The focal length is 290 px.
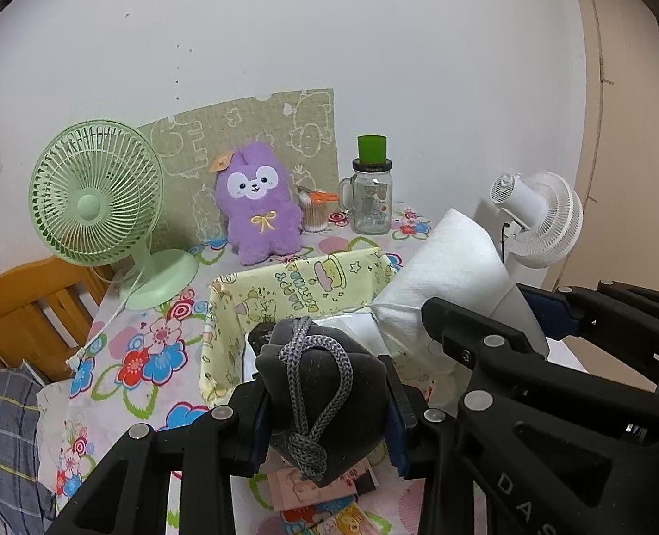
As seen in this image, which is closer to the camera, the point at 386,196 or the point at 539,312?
the point at 539,312

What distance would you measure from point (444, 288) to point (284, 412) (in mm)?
82

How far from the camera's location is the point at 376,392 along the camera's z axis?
0.295ft

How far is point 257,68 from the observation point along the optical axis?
433mm

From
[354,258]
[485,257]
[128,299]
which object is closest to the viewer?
[485,257]

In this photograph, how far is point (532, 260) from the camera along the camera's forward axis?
63.0cm

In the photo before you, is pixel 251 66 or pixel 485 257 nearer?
pixel 485 257

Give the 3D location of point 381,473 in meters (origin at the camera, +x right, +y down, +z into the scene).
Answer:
(0.048, 0.185, 0.205)

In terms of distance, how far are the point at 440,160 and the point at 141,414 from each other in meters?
0.80

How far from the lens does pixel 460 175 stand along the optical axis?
709 mm

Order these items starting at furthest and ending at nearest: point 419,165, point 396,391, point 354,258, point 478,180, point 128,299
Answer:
point 478,180 → point 419,165 → point 128,299 → point 354,258 → point 396,391

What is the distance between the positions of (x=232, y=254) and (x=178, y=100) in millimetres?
331

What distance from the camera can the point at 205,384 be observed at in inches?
7.40

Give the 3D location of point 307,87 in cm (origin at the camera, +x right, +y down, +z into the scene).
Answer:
(-4.1, -36.1, 48.5)

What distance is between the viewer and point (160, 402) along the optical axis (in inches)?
10.68

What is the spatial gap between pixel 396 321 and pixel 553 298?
76 mm

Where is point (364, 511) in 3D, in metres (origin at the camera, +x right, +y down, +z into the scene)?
(0.032, 0.207, 0.176)

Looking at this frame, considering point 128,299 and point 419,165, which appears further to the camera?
point 419,165

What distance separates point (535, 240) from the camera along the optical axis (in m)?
0.62

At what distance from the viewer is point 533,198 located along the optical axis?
1.933 feet

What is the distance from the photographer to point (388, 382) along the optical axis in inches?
3.79

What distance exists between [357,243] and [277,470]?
15.90 inches

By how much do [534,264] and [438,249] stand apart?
733 millimetres
